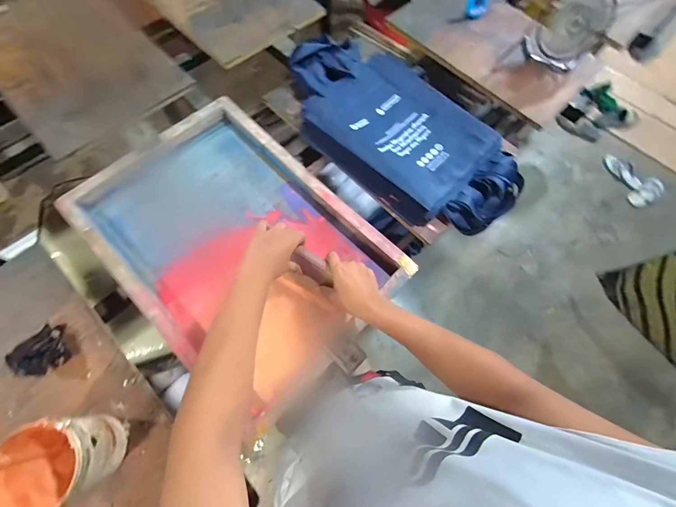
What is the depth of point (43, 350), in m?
0.51
